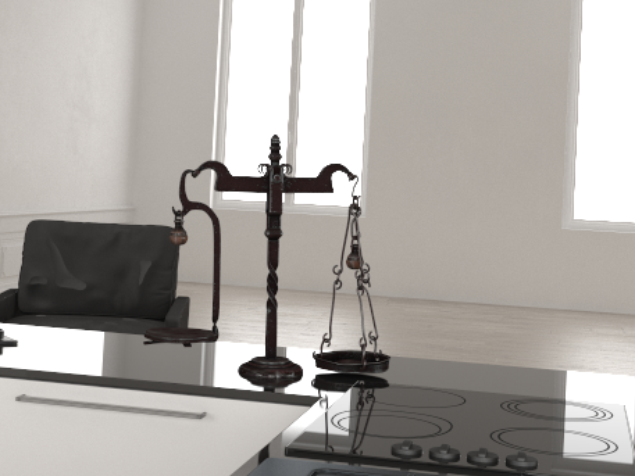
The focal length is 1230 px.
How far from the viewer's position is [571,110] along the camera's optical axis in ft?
42.1

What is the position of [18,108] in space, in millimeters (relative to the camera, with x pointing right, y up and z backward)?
(-2636, 1139, -10731)

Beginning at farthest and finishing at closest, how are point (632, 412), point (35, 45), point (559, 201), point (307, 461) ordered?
1. point (559, 201)
2. point (35, 45)
3. point (632, 412)
4. point (307, 461)

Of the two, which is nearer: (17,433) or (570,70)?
(17,433)

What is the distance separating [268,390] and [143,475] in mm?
292

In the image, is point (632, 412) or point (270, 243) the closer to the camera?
point (632, 412)

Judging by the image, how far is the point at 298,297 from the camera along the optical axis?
12.5 m

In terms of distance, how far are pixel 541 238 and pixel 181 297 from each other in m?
6.96

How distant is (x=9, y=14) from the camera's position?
34.1 ft

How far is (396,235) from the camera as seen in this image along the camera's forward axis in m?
13.1

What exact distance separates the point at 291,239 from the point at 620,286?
3.48 meters

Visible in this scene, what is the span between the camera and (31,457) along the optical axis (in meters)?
2.41

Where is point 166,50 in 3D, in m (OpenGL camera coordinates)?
(-1.69, 2.09, -13.56)

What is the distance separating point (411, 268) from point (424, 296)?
0.32m

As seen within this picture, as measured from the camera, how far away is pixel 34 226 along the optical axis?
651cm

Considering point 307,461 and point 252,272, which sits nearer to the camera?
point 307,461

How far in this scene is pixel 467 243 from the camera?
12967mm

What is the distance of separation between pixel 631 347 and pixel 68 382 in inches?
324

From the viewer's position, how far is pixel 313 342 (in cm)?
939

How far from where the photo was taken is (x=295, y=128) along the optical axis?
13428 mm

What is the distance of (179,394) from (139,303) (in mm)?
4121

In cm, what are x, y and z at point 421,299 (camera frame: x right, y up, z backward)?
(110, -64, -1306)

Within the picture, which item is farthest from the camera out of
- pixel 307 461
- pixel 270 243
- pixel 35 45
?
pixel 35 45
